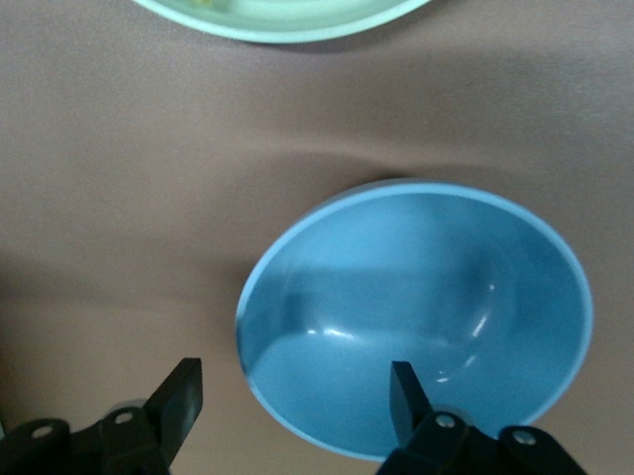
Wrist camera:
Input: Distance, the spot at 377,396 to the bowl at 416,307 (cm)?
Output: Best guess: 4.9cm.
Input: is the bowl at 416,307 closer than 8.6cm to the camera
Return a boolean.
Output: false
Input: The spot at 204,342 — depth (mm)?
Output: Roughly 223mm.
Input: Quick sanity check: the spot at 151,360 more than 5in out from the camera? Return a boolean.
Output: true
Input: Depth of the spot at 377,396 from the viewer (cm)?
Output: 19.2cm or so.
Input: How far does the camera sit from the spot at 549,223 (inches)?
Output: Roughly 7.1in from the viewpoint.
